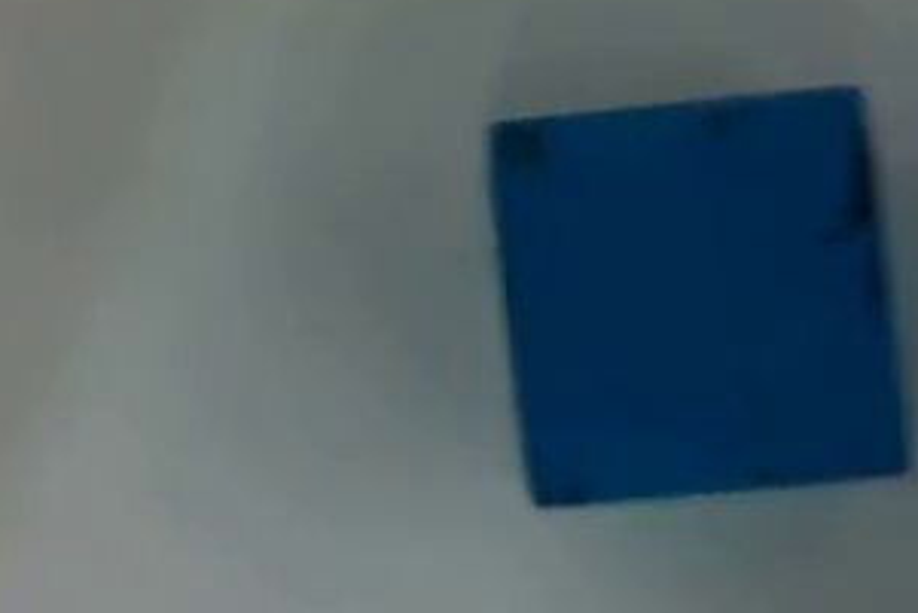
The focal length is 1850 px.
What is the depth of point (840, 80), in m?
0.284
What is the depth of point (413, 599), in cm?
28.2
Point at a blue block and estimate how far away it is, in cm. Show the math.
Location: (696, 300)
Edges: (676, 104), (717, 492)
Apparent size = sqrt((717 - 676)^2 + (492 - 104)^2) = 390 px
True size ≈ 4.9 cm
Depth = focal length * true size / apparent size = 1850 * 4.9 / 390 = 23.2 cm
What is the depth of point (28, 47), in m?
0.286
